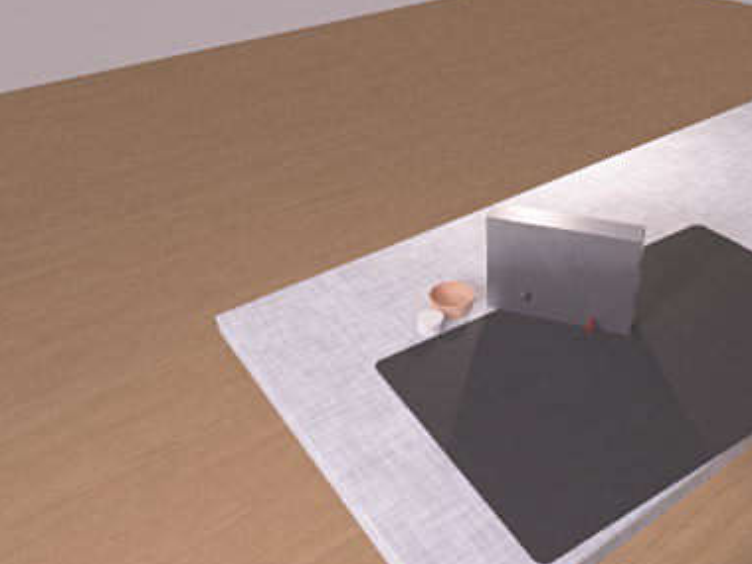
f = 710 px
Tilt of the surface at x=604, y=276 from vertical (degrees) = 0
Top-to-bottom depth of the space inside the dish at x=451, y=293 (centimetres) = 2
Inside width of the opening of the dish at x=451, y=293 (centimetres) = 6
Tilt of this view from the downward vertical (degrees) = 55
